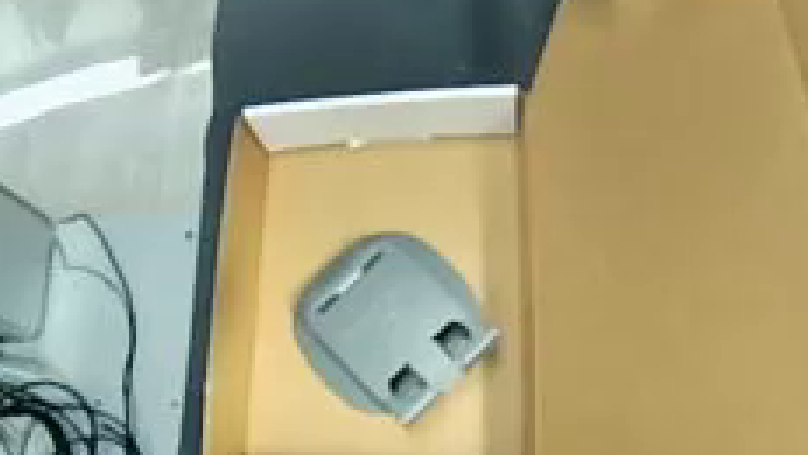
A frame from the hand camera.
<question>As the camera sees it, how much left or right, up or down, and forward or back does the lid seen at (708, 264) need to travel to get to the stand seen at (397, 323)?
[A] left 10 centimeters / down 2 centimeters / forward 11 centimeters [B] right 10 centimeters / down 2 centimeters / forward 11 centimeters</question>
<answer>A</answer>
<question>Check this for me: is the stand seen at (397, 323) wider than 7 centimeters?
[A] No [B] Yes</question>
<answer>B</answer>
